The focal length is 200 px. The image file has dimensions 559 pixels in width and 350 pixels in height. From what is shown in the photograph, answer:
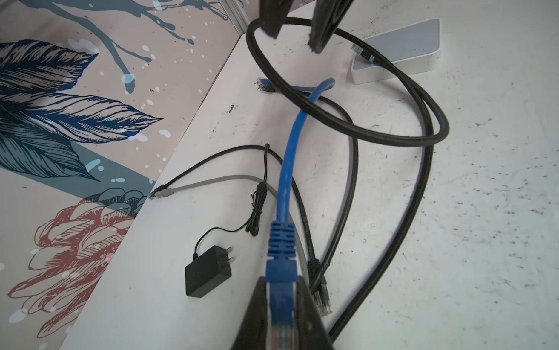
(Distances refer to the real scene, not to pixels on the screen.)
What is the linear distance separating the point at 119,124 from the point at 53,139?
0.355 feet

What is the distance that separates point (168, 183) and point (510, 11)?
57.4 cm

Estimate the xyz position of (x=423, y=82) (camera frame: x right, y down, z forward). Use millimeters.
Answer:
(179, -107, 247)

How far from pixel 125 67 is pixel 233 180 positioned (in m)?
0.382

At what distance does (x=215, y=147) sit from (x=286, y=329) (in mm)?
374

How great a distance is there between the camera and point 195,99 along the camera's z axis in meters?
0.586

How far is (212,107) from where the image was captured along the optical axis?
506mm

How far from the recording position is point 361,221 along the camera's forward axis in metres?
0.207

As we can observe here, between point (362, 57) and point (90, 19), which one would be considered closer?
point (362, 57)

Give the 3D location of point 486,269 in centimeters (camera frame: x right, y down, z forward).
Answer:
(15.1, 6.5, 14.9)

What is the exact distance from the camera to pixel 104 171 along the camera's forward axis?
427 mm

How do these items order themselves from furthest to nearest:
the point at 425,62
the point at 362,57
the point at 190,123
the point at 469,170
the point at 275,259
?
the point at 190,123 → the point at 362,57 → the point at 425,62 → the point at 469,170 → the point at 275,259

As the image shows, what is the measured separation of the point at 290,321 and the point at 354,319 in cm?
12.9

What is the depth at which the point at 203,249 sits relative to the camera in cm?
29.4

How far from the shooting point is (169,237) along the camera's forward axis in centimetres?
34.5

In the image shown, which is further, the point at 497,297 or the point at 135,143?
the point at 135,143

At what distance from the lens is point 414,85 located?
0.758ft

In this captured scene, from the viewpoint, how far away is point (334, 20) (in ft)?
0.298

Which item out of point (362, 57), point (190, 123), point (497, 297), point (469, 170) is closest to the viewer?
point (497, 297)

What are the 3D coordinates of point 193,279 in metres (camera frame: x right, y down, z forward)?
(-0.103, 0.116, 0.244)

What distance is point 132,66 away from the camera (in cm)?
46.3

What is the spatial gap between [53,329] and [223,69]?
0.648 m

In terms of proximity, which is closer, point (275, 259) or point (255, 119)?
point (275, 259)
